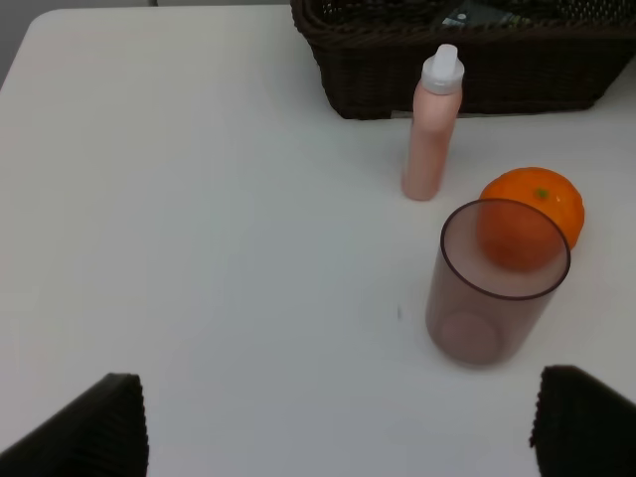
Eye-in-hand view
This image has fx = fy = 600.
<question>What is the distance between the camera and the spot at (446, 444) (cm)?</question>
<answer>37.3</answer>
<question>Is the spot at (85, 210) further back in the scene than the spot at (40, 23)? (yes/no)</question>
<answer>no</answer>
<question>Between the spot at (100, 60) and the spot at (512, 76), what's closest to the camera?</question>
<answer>spot at (512, 76)</answer>
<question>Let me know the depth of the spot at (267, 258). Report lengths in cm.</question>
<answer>45.4</answer>
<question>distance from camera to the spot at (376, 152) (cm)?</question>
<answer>51.8</answer>
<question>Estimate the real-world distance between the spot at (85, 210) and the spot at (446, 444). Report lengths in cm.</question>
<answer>31.9</answer>
